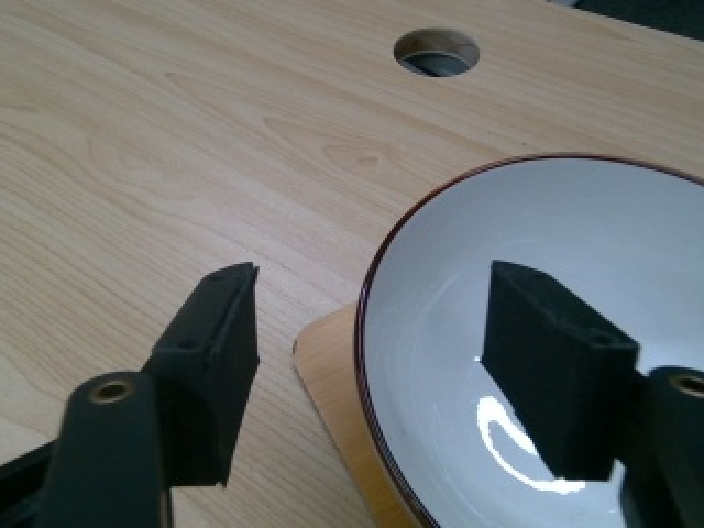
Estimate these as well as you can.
What distance is the brown wooden coaster at 337,386 from the camera at? Answer in centimetres.
about 16.6 centimetres
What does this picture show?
A robot gripper's two dark jaws are held over a table, with one of them above a white dish with a dark brown rim.
Please estimate how far the white bowl at 641,289 lies from the brown wooden coaster at 337,386. Answer in centimetres.
about 9.9 centimetres
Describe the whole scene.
A shiny white dish with a dark brown rim sits on the right side of a light wood-grain table, with the corner of a flat wooden piece showing from under it. Two black gripper jaws reach in from the bottom of the view, and there is a round hole in the tabletop near the top.
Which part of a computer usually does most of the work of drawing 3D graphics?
The graphics processor (GPU)
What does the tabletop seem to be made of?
Wood or wood-effect laminate
How distant is the spot at pixel 163,141 from the spot at pixel 31,368? Answer in centimetres.
about 12.4 centimetres
